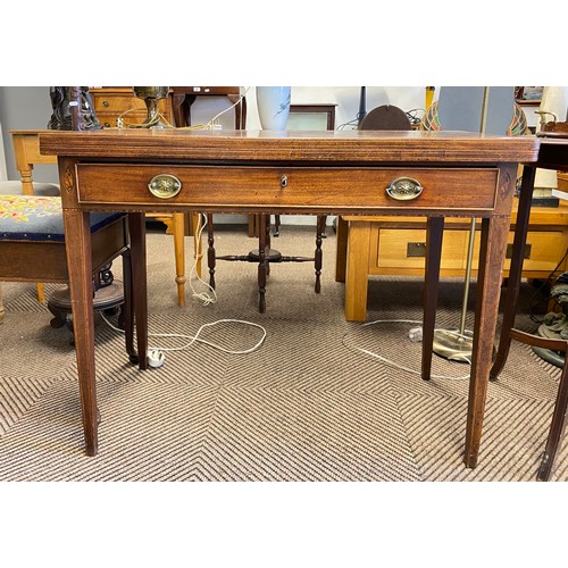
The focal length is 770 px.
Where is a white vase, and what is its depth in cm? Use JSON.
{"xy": [273, 107], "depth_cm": 187.1}
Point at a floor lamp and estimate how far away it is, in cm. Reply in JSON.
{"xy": [461, 336], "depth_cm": 219.7}
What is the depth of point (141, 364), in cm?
202.0
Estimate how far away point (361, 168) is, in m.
1.504
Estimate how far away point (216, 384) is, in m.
1.962
